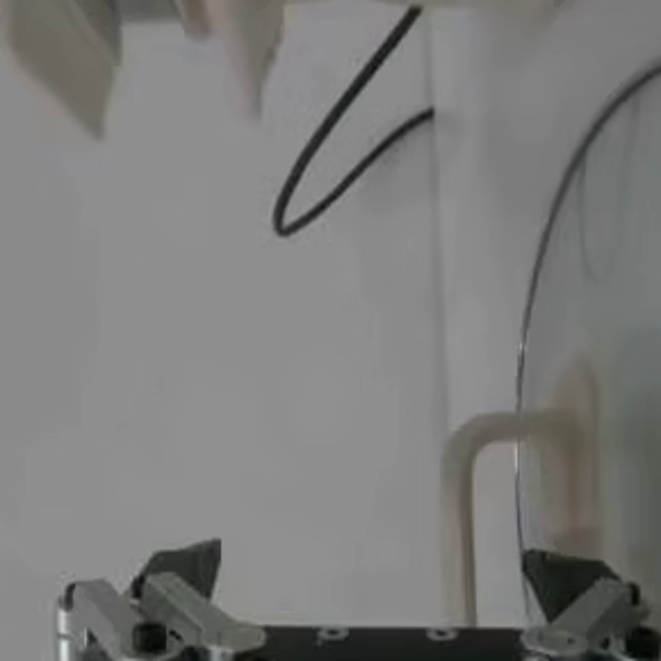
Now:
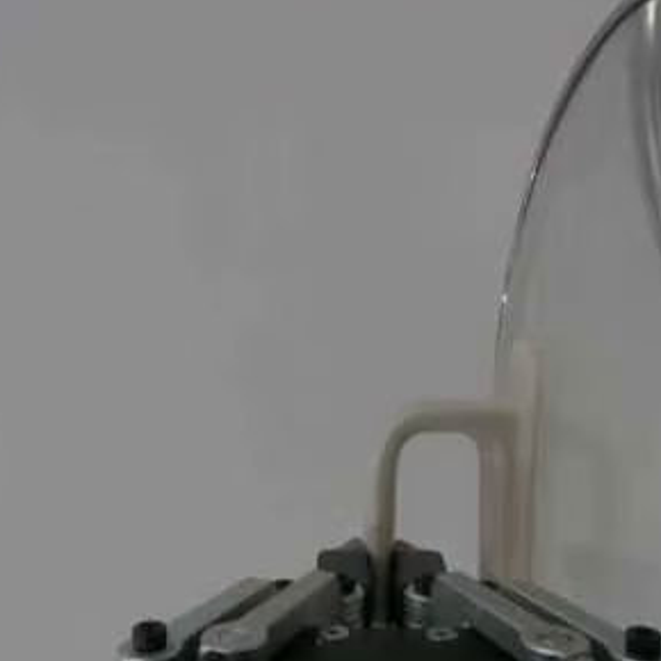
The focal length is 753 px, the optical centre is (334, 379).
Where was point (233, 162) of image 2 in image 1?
out of view
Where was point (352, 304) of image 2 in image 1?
out of view
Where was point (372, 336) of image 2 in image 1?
out of view
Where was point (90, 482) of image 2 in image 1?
out of view
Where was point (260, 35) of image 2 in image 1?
out of view
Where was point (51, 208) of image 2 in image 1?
out of view
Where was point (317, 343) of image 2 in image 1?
out of view
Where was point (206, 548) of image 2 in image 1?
out of view
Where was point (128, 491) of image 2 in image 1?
out of view
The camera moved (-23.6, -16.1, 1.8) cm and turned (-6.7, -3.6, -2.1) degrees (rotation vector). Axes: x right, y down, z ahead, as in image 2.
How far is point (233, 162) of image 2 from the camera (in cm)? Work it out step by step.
Match in image 1: out of view, so can't triangulate
Depth: about 51.0 cm
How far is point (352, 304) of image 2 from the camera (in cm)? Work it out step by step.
Match in image 1: out of view, so can't triangulate
Depth: about 52.3 cm
